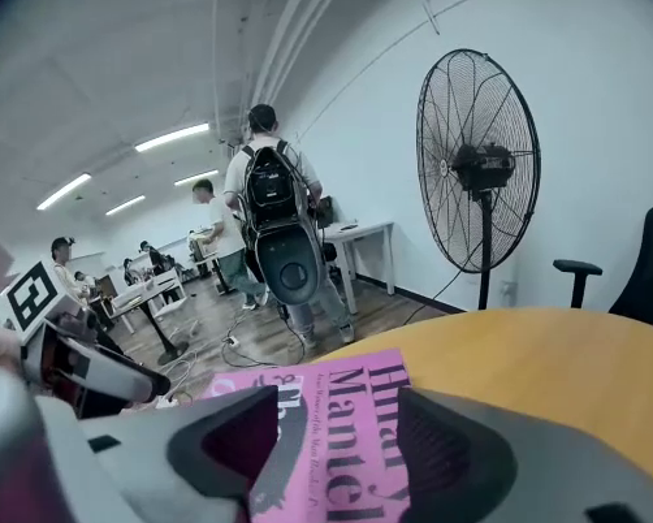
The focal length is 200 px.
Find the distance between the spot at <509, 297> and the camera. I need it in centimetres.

Somewhere near 89.6 cm.

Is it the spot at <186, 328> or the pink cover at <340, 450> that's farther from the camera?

The spot at <186, 328> sits farther back.

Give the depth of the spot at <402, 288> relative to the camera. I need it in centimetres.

Looks like 178.1 cm.

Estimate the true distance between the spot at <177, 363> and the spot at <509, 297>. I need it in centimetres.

Best guess: 282.4 cm.

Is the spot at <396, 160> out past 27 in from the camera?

Yes

